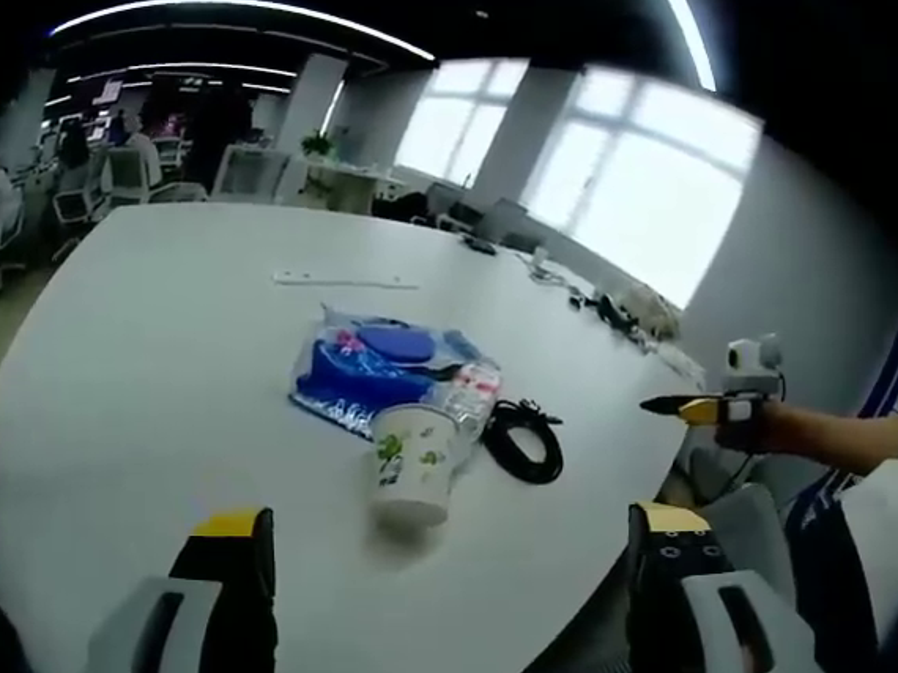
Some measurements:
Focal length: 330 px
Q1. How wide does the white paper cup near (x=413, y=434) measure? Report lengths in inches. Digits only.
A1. 2.2

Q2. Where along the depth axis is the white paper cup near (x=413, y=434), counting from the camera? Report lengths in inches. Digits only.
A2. 9.6

